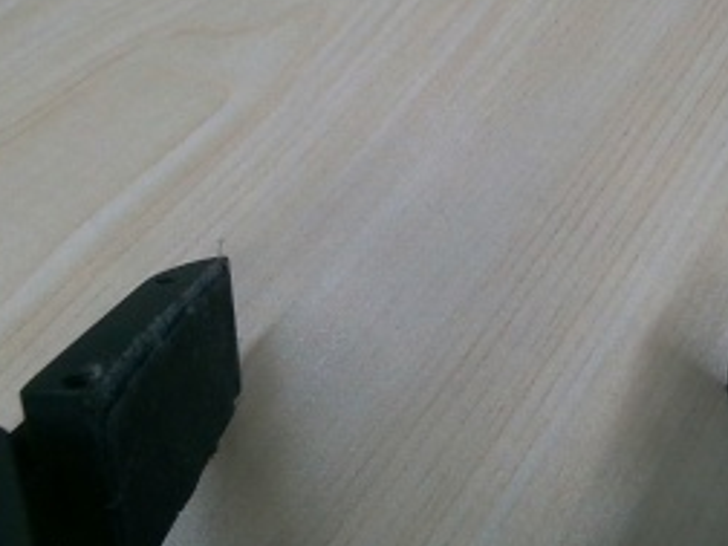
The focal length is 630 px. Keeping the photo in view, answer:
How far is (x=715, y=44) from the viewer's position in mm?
129

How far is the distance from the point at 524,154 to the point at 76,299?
87 mm

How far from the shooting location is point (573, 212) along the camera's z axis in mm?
114

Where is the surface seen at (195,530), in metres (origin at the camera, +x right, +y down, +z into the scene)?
(-0.025, 0.038, 0.097)

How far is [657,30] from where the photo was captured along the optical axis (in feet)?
0.435

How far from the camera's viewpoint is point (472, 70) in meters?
0.132

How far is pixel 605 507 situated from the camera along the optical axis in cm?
9.1

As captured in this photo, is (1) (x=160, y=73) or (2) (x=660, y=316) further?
(1) (x=160, y=73)

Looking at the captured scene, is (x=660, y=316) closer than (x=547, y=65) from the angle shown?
Yes

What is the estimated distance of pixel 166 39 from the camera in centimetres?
14.4

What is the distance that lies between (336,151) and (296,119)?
0.040ft

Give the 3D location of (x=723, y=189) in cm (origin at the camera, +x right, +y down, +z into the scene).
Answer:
(6.9, -1.6, 11.3)

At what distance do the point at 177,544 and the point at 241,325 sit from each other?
35 millimetres

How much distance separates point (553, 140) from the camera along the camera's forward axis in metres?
0.122

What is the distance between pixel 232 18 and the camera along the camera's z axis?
0.475 feet

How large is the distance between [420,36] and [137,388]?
0.102m

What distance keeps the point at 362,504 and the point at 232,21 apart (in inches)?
4.26

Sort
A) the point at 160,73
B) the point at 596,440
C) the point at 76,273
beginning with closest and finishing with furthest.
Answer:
the point at 596,440 → the point at 76,273 → the point at 160,73

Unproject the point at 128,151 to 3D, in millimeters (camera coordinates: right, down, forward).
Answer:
(-47, -24, 130)

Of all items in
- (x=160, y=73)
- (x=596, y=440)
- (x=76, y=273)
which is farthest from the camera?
(x=160, y=73)

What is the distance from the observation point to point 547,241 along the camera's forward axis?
112mm

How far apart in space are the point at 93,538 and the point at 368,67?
10.3cm

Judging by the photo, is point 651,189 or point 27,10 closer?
point 651,189
